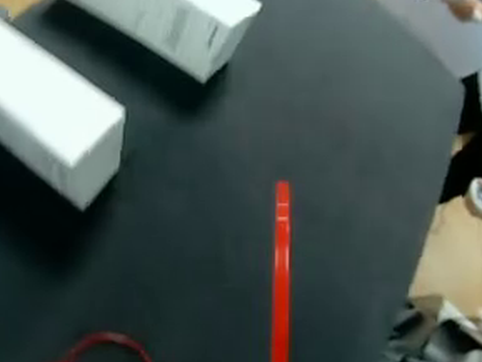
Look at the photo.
**What depth would a depth sensor at the camera report for the spot at (291, 145)? Measure in inches. Number only.**
17.9

**Tell me the distance between the camera and the spot at (197, 339). Measure in inches. Number only.**
12.8

**please estimate depth for the spot at (141, 74)
Measure in inches. Number only.**
16.5

**30 in: is the spot at (364, 102) farther than that from the camera? Answer yes or no.**
No

**How far back from the lens is the spot at (135, 187)? Measure in inches. Number only.**
14.3

